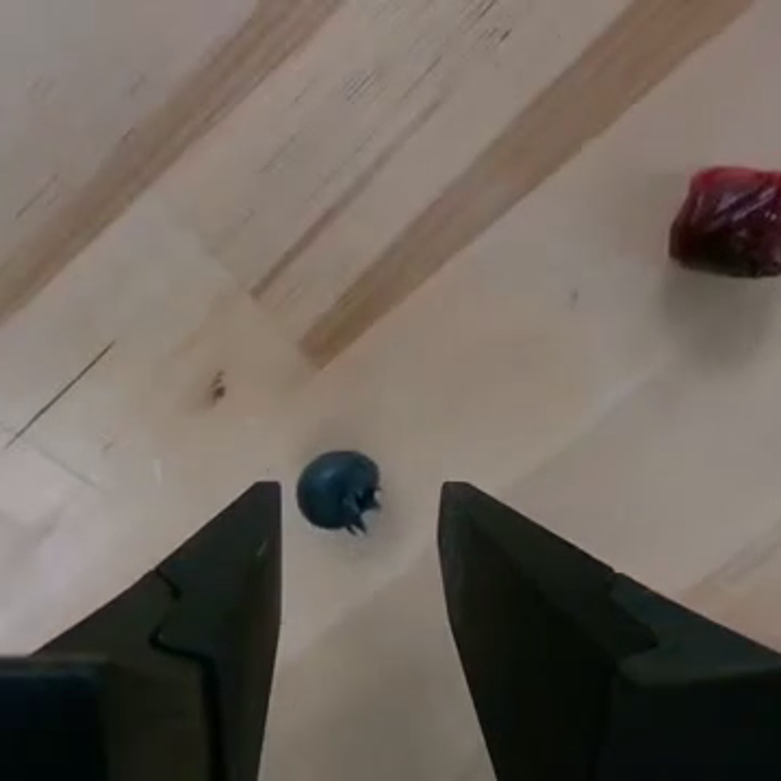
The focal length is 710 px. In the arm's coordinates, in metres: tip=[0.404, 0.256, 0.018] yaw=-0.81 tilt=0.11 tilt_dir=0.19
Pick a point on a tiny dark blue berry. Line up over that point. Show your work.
Tiny dark blue berry: at (339, 489)
Going straight down, the gripper lands at: (359, 478)
Gap right in the image ≈ -0.003 m
Gap up in the image ≈ -0.002 m
Image right, in the arm's axes = (cos(yaw), sin(yaw)) = (cos(-0.81), sin(-0.81)) = (0.689, -0.724)
Image up, in the arm's axes = (-sin(yaw), cos(yaw)) = (0.724, 0.689)
Move = gap right × image right + gap up × image up = -0.003 × (0.689, -0.724) + (-0.002) × (0.724, 0.689) = (-0.004, 0.001) m
Target = tip + move = (0.404, 0.256) + (-0.004, 0.001) = (0.400, 0.257) m
Distance to move = √((-0.004)² + 0.001²) = 0.004 m
Lined up before the move (within 0.02 m)? 0.004 < 0.02, so yes
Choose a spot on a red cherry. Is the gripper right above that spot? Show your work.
Red cherry: at (740, 222)
Going straight down, the gripper lands at: (359, 478)
Gap right in the image ≈ 0.059 m
Gap up in the image ≈ 0.045 m
Image right, in the arm's axes = (cos(yaw), sin(yaw)) = (cos(-0.81), sin(-0.81)) = (0.689, -0.724)
Image up, in the arm's axes = (-sin(yaw), cos(yaw)) = (0.724, 0.689)
Move = gap right × image right + gap up × image up = 0.059 × (0.689, -0.724) + 0.045 × (0.724, 0.689) = (0.073, -0.012) m
Target = tip + move = (0.404, 0.256) + (0.073, -0.012) = (0.477, 0.244) m
Distance to move = √(0.073² + (-0.012)²) = 0.074 m
Lined up (within 0.02 m)? 0.074 ≥ 0.02, so no
